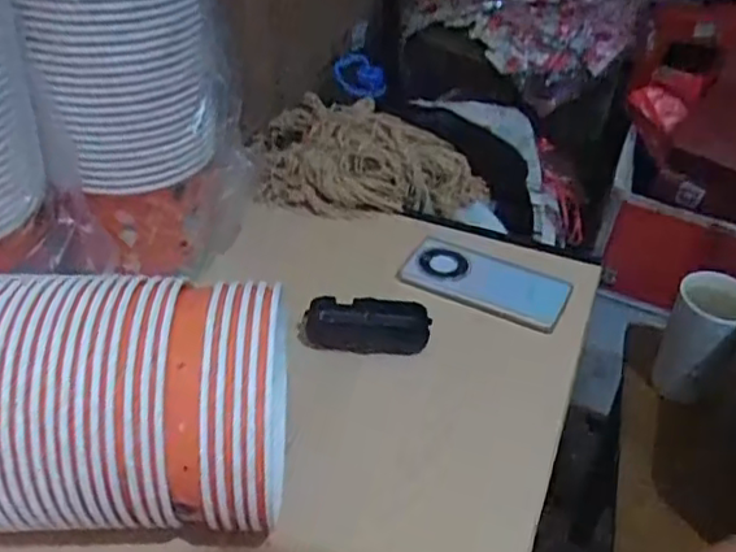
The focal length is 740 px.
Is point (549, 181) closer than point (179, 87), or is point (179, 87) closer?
point (179, 87)

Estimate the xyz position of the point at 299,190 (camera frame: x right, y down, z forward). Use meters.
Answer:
(-0.076, -0.095, 0.823)

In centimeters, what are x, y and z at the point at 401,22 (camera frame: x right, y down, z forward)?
(6.9, -51.7, 151.3)

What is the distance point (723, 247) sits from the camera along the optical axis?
126.9 cm

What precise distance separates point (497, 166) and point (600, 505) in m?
0.559

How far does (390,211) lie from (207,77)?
0.292 m

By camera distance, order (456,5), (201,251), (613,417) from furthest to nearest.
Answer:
(456,5) > (613,417) > (201,251)

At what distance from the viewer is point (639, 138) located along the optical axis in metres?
1.375

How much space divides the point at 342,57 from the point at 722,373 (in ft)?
3.050

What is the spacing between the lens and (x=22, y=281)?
1.584 feet

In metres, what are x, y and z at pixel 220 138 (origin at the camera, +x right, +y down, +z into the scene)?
(-0.131, -0.121, 0.654)

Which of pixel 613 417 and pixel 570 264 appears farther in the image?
pixel 613 417

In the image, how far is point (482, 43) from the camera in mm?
1424

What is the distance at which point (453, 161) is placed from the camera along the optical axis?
90.1 centimetres

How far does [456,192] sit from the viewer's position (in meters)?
0.904

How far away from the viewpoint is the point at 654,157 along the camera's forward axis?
1.362 metres

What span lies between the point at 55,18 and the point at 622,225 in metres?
0.997

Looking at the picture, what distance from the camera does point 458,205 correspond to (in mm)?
904

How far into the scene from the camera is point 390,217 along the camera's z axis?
0.835 metres

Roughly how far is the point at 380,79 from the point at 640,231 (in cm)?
61.7

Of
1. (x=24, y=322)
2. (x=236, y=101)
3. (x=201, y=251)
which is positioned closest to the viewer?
(x=24, y=322)

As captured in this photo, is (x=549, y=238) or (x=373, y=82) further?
(x=373, y=82)

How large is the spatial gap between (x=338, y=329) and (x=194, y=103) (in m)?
0.232
